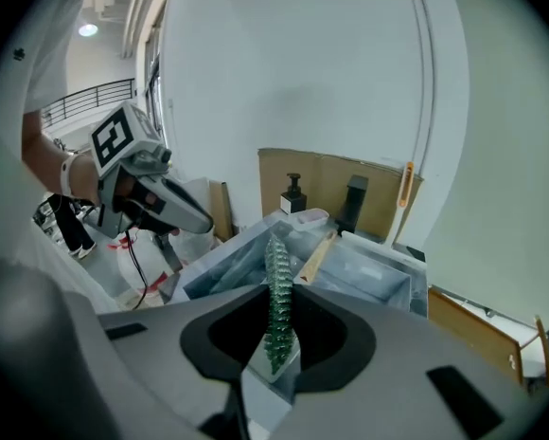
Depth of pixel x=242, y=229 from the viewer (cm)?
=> 103.2 cm
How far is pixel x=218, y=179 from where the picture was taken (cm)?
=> 96.8 cm
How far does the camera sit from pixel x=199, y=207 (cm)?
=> 18.8 cm
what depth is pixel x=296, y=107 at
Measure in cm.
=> 42.3 cm
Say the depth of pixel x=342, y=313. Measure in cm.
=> 5.8 cm
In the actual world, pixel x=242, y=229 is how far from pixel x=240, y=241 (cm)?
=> 65.3 cm
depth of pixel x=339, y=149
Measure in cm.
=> 40.2 cm
